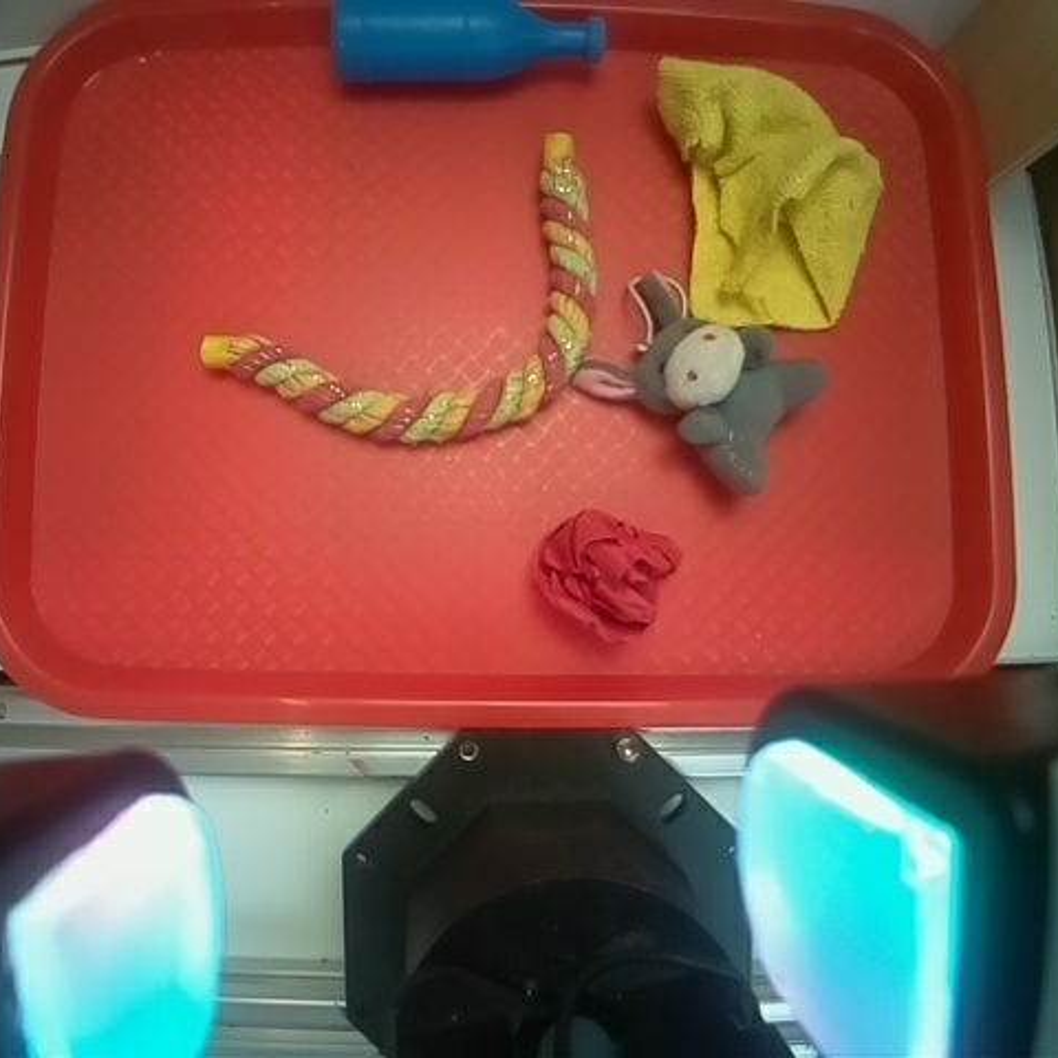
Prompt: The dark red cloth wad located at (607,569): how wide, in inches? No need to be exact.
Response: 2 in.

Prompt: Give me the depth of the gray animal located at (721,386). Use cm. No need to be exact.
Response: 25 cm.

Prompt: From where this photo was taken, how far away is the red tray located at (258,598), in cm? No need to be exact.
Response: 29 cm.

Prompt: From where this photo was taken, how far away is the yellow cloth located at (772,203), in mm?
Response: 257 mm.

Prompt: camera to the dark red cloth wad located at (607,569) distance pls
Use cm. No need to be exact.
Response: 25 cm.

